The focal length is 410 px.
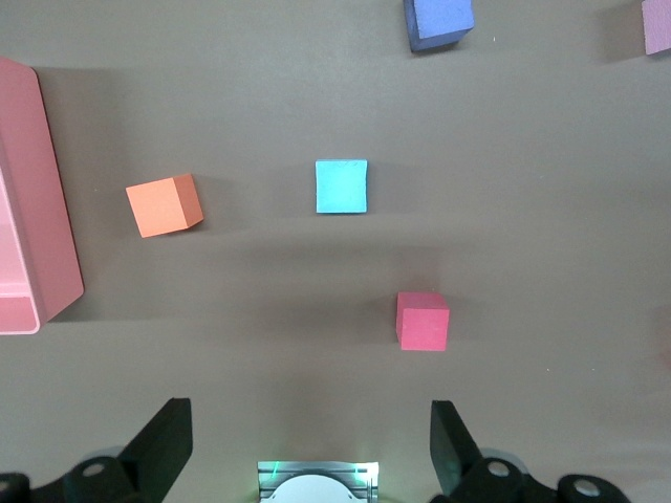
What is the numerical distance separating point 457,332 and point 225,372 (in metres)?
0.34

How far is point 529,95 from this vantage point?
499mm

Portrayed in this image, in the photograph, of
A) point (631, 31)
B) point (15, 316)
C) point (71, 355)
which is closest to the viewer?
point (631, 31)

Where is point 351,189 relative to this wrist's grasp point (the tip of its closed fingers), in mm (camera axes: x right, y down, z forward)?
(25, -139, 305)

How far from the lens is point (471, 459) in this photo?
0.372 ft

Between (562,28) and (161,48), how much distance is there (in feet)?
1.58

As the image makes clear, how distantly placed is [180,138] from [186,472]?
52.1 cm

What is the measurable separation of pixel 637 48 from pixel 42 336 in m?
0.88

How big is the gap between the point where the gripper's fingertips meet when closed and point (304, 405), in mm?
484

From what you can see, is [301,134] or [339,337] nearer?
[301,134]

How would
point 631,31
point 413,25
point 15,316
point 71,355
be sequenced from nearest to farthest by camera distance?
point 413,25 → point 631,31 → point 15,316 → point 71,355

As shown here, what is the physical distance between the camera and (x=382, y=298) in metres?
0.57

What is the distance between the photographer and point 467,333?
1.912 ft

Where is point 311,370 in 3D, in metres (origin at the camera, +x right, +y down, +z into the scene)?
(-0.040, 0.169, 0.601)

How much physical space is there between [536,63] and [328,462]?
638 mm

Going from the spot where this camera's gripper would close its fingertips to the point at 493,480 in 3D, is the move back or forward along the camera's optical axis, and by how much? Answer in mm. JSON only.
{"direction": "back", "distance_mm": 64}

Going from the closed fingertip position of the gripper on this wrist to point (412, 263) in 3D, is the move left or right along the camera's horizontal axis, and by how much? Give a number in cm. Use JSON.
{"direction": "right", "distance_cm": 11.1}

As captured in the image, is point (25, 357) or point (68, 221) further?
point (25, 357)

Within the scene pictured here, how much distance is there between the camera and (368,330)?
58.4 cm

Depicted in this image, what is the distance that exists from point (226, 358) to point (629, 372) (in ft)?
1.96

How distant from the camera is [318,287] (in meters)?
0.57

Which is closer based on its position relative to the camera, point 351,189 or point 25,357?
point 351,189

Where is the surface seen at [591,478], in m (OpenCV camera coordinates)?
(0.061, 0.053, 0.097)

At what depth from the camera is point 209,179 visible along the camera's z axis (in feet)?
1.74

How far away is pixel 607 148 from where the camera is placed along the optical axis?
514 millimetres

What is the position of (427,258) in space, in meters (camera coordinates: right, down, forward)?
(0.120, 0.003, 0.554)

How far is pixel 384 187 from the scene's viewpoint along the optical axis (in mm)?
530
